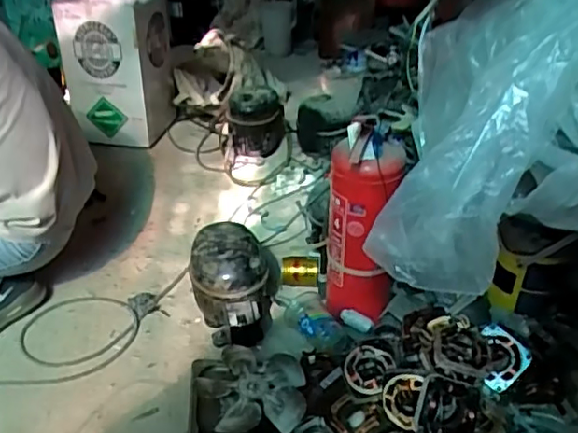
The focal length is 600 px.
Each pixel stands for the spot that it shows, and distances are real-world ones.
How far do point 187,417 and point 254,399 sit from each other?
0.443ft

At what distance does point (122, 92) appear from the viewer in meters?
1.519

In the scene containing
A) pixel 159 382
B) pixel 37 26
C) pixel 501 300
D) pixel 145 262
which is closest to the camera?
pixel 159 382

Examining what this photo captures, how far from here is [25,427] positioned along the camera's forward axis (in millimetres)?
949

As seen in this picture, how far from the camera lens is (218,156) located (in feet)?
5.321

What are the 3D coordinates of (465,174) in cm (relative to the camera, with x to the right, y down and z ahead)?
(16.9, -4.0, 58.7)

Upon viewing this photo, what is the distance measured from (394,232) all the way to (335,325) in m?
0.502

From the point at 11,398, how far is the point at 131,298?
0.980ft

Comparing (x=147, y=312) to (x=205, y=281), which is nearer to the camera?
(x=205, y=281)

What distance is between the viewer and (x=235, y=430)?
0.894m

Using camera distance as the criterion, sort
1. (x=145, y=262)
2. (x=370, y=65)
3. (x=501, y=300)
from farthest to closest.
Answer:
(x=370, y=65)
(x=145, y=262)
(x=501, y=300)

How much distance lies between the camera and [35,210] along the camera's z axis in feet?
3.231

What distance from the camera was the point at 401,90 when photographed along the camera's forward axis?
72.82 inches

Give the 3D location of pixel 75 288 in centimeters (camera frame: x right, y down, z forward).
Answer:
(-44.8, 15.2, 122.7)

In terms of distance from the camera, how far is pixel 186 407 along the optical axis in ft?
3.319

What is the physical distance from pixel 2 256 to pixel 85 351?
233 millimetres

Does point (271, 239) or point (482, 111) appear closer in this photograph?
point (482, 111)

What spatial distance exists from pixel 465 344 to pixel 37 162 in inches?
29.92

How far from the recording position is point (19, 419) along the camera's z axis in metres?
0.964

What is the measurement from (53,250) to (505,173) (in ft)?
2.655

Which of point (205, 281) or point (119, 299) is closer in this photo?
point (205, 281)

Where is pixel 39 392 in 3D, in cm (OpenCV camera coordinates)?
(-43.6, 30.8, 102.2)

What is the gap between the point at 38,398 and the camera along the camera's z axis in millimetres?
1009
